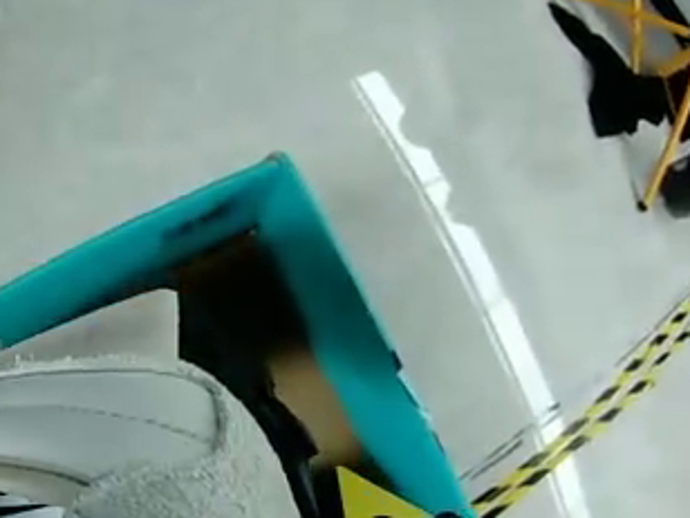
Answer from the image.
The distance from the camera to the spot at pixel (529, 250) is 1.35 m.
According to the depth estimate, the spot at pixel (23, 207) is 1.00 m from the camera.
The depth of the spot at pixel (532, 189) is 1.39 m.
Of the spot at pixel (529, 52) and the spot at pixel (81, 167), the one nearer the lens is the spot at pixel (81, 167).
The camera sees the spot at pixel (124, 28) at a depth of 1.15 m.
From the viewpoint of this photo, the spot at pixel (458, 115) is 1.36 m away.
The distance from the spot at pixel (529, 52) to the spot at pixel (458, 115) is 0.47 m.
